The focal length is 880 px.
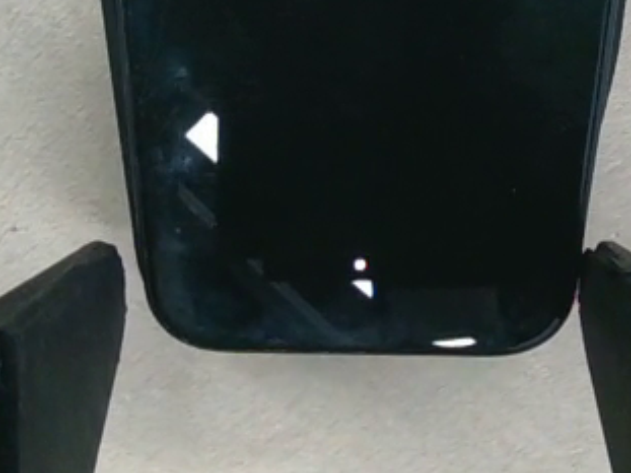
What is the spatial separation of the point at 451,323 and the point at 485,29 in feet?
0.156

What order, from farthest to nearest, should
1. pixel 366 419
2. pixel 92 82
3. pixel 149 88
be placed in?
pixel 366 419
pixel 92 82
pixel 149 88

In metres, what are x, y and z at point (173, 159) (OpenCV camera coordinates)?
(-0.021, -0.011, 0.130)

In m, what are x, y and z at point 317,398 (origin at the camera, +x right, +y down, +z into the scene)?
(0.001, 0.033, 0.184)

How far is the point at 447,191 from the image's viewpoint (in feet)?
0.431

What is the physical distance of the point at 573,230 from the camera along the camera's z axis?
0.134 m

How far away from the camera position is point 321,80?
12.4cm

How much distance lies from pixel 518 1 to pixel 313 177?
0.039 m

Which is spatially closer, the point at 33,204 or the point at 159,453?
the point at 33,204

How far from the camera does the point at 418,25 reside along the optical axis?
0.120 metres

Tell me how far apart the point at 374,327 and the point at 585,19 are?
2.26 inches

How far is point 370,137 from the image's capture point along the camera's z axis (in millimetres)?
128

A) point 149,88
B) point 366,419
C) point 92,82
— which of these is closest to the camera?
point 149,88

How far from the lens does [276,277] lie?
5.44 inches

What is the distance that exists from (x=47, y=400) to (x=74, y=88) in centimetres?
5.6

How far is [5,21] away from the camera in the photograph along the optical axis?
0.463 ft

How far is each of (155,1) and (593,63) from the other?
62mm

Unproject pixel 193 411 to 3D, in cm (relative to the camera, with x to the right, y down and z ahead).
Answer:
(-2.5, 3.6, 18.6)

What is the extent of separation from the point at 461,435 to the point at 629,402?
0.070 m

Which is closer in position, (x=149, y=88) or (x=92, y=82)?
(x=149, y=88)

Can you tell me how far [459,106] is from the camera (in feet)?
0.410

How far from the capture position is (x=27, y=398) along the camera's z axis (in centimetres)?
10.8
